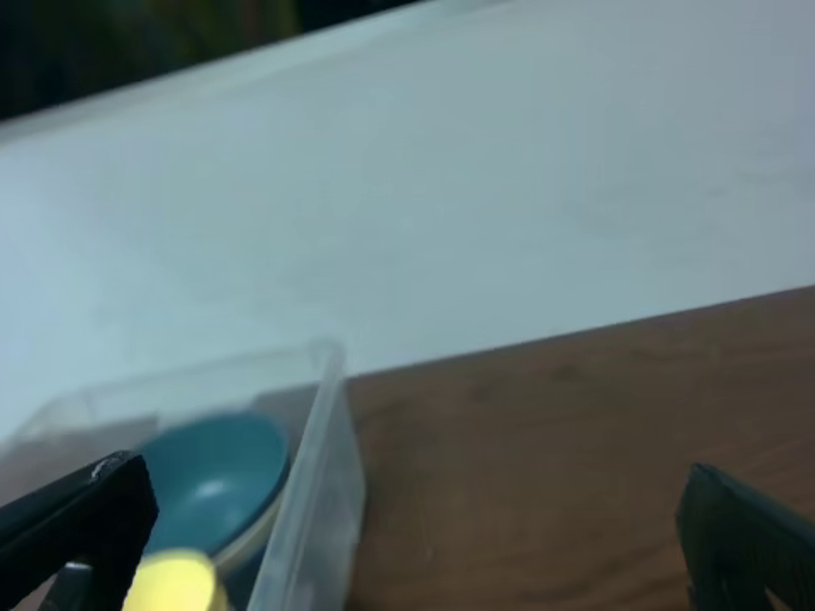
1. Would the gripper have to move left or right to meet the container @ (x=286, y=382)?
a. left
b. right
a.
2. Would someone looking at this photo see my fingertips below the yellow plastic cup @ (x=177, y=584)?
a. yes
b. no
b.
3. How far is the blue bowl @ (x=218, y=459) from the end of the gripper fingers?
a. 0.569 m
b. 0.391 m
b.
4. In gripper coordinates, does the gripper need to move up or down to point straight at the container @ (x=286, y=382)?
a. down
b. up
a.
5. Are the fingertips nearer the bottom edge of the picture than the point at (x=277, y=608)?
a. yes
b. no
b.
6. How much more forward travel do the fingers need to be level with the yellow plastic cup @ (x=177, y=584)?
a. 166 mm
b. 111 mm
b.
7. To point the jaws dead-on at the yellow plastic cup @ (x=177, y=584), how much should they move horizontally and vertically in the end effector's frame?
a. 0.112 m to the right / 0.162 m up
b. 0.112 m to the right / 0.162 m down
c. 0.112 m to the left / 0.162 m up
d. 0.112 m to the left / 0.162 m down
d.
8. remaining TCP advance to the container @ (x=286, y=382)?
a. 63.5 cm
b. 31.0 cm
b.
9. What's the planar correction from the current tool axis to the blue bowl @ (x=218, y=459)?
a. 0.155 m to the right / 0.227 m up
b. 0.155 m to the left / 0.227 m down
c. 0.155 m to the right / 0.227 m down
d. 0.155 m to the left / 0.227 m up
b.
